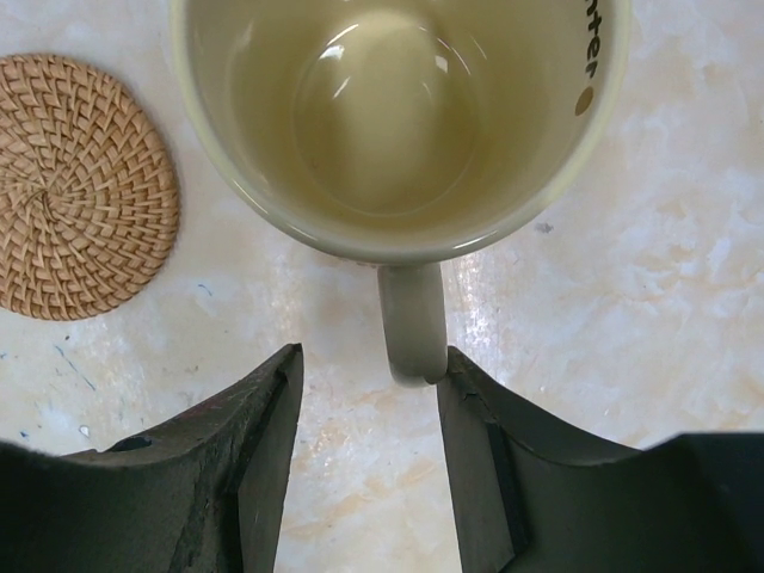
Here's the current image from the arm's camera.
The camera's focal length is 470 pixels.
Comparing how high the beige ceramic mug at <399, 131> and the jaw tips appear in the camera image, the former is higher.
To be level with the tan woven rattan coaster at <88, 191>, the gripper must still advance 62 millimeters.
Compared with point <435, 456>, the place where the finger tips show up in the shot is higher.
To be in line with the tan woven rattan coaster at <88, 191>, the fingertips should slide 108 millimeters left.
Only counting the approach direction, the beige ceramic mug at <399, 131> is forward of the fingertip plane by 67 millimeters.
